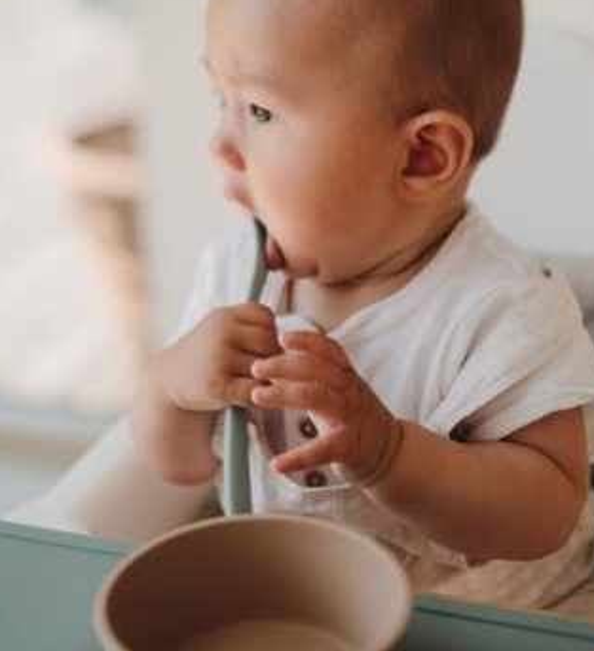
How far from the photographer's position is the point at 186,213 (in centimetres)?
184

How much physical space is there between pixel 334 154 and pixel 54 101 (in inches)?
71.1

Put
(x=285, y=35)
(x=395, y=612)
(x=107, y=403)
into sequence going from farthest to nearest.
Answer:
(x=107, y=403)
(x=285, y=35)
(x=395, y=612)

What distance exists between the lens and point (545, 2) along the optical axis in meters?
1.70

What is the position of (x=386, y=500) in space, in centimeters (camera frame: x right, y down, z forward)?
(4, 8, 75)

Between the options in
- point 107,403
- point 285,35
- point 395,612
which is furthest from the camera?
point 107,403

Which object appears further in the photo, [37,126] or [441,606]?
[37,126]

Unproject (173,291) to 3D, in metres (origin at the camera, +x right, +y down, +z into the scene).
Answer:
(-0.15, -0.04, 1.92)

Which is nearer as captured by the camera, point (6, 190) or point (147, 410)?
point (147, 410)

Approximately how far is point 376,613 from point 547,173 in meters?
0.51

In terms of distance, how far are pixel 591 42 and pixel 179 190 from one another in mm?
870

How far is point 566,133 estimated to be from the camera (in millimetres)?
1035

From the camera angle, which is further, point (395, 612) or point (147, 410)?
point (147, 410)

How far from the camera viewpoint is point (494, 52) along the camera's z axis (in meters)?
0.77

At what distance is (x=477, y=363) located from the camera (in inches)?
32.0

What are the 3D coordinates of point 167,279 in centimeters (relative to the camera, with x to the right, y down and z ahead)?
(-15, -5, 192)

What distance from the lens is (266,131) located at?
763 millimetres

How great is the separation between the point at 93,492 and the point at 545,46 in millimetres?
409

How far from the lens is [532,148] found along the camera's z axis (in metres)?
1.05

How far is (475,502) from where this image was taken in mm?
764

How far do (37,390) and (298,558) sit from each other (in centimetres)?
165

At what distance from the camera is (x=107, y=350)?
228cm

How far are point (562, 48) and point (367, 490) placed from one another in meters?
0.40
